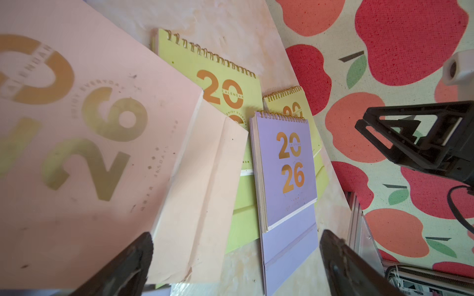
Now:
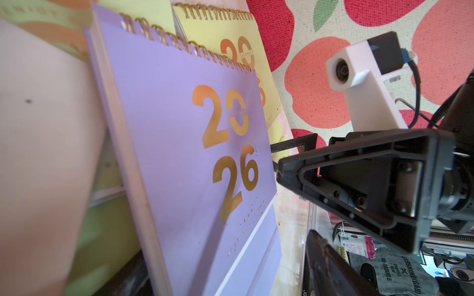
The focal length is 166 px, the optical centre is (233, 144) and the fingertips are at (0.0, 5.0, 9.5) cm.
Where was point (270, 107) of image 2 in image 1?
[314, 142]
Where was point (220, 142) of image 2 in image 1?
[285, 157]
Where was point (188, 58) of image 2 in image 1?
[273, 123]
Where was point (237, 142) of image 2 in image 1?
[293, 159]
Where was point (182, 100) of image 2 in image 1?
[271, 140]
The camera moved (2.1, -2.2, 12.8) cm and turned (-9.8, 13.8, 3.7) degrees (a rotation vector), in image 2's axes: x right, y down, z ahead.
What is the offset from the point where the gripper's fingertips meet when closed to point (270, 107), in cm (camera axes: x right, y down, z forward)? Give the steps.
In image 1: (314, 142)
Lens distortion: small
Corrected for the turn = (314, 142) rotated by (9.8, -13.8, -3.7) degrees = (269, 111)
Disparity in y = 111 − 107 = 4 px, too small to triangulate
Depth by eye ≈ 23.7 cm
Right of the camera ≈ 5.3 cm
Down from the camera ≈ -5.1 cm
Offset = (right, down, depth) − fingertips = (5.3, -5.1, 23.7) − (0.0, 5.0, 9.5) = (5.3, -10.1, 14.2) cm
Would the fingertips close on that exact spot? no
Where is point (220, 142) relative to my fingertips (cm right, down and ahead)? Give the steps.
In image 1: (285, 157)
Lens distortion: small, but non-square pixels can throw off triangulation
Depth by eye ≈ 10.9 cm
Right of the camera = (x − centre x) × depth ÷ focal length = (220 − 233) × 10.9 ÷ 166 = -0.9 cm
Down from the camera = (y − centre y) × depth ÷ focal length = (142 − 144) × 10.9 ÷ 166 = -0.1 cm
Offset = (right, down, depth) − fingertips = (-0.9, -0.1, 10.9) − (0.0, 5.0, 9.5) = (-0.9, -5.1, 1.4) cm
Would the fingertips close on that exact spot? no
